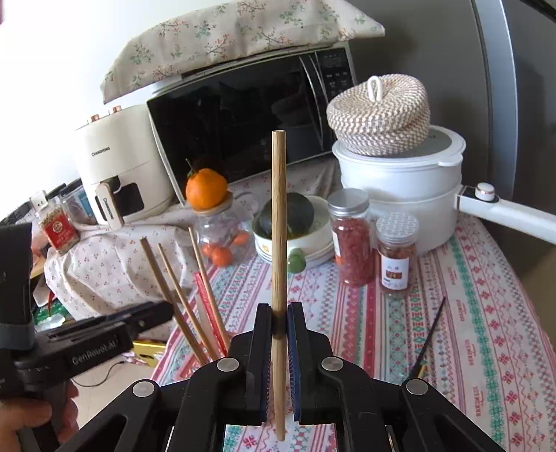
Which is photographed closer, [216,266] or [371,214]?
[371,214]

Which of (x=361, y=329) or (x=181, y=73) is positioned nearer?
(x=361, y=329)

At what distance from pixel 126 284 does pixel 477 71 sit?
952 mm

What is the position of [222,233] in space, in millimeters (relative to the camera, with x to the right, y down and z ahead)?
(-112, 14, 538)

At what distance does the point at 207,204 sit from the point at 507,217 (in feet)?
1.695

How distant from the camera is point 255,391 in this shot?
6.4 cm

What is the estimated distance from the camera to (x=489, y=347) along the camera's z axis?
9.63 inches

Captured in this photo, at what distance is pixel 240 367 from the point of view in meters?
0.072

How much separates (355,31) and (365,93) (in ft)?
0.645

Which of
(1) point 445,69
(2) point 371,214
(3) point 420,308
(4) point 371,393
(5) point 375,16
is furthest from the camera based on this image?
(5) point 375,16

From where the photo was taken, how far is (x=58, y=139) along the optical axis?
69.5 cm

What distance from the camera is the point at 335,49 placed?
1.653 feet

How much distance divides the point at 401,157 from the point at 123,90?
493 millimetres

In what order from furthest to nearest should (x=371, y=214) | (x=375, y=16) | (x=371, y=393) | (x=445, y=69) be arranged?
(x=375, y=16), (x=445, y=69), (x=371, y=214), (x=371, y=393)

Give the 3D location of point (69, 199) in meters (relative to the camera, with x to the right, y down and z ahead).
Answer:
(-0.614, -0.086, 0.623)

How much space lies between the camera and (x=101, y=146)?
0.525m

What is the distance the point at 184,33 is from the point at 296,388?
576 millimetres

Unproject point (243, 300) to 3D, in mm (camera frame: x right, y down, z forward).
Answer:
(-59, 128, 453)

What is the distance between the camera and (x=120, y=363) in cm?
73.9

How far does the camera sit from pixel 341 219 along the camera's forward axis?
1.191ft

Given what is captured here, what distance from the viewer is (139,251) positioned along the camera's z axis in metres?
0.603

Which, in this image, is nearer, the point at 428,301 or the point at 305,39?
the point at 428,301

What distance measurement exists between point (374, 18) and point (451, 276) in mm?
703
